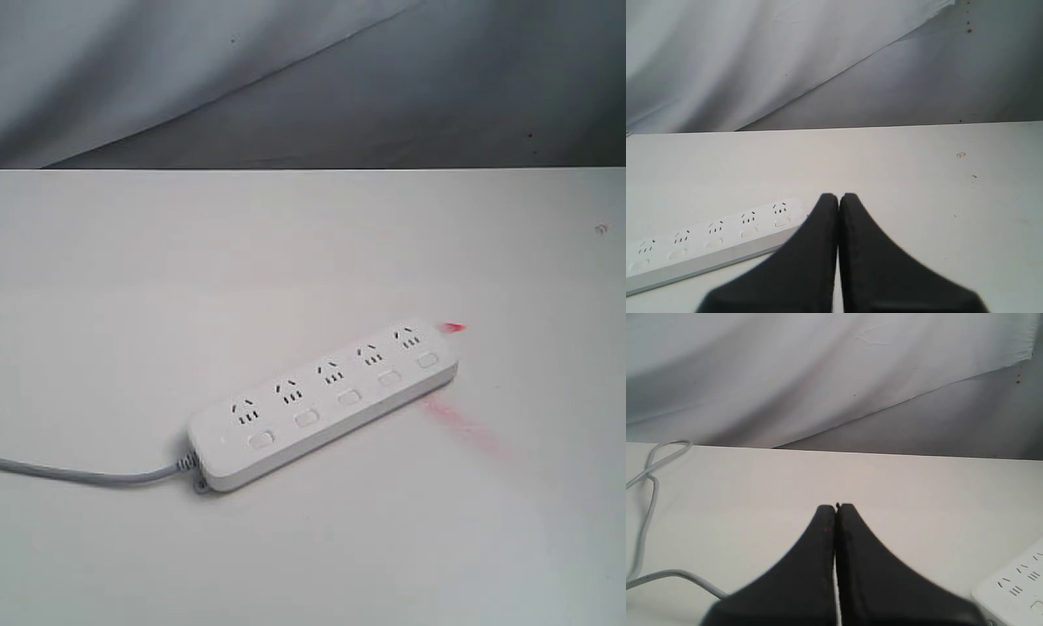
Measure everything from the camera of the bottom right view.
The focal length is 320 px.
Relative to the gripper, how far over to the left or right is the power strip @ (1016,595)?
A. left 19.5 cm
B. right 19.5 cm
B
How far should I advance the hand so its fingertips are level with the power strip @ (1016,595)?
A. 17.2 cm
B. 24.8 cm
A
